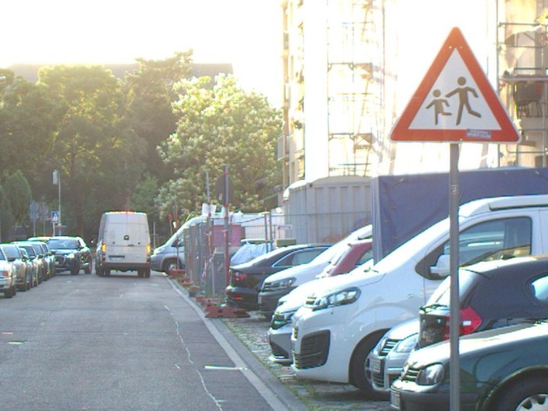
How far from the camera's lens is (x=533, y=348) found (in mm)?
14996

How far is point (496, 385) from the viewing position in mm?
15099

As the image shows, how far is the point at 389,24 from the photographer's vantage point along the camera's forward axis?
65.3 m

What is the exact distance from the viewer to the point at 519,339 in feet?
51.9

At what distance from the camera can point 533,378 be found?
1498cm

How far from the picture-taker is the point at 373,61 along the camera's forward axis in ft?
214
